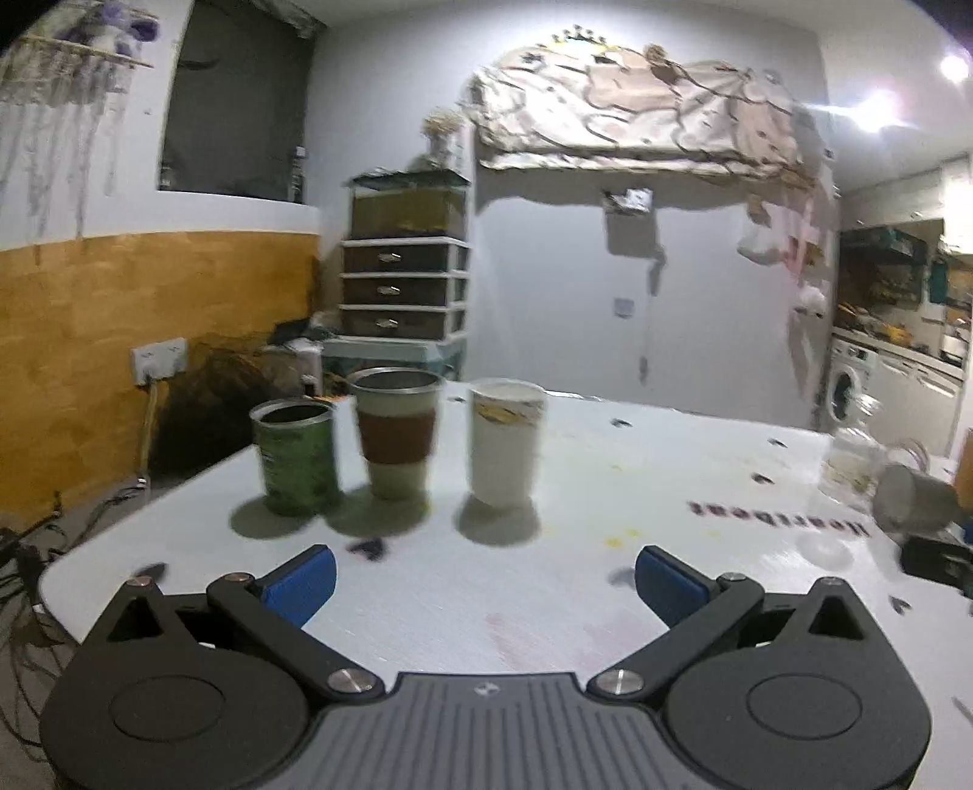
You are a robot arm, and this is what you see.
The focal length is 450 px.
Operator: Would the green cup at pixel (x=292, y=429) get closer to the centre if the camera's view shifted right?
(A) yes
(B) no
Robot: B
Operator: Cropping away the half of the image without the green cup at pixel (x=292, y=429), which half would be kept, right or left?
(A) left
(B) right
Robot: A
